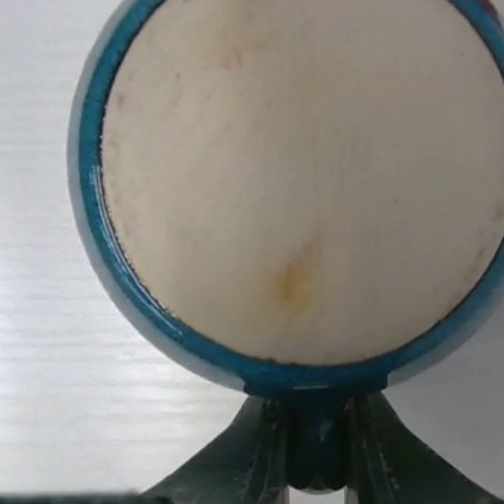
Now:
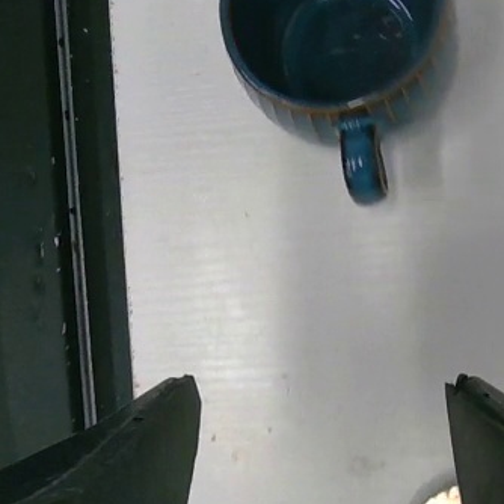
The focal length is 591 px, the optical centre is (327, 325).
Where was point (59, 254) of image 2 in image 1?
out of view
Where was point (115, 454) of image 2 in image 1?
on the gripper
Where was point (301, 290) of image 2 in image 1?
hidden
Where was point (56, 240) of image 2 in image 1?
out of view
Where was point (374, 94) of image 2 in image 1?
moved
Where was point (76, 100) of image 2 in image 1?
out of view
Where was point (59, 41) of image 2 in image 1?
out of view
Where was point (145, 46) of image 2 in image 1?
out of view
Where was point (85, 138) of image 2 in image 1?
out of view
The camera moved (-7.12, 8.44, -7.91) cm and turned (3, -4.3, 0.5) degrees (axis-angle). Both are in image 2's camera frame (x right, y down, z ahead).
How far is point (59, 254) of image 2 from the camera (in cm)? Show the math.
Same point in image 1: out of view, so can't triangulate
Depth: about 29.7 cm
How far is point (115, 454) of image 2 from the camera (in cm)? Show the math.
Same point in image 1: it moves with the camera, so can't triangulate
Depth: about 9.6 cm
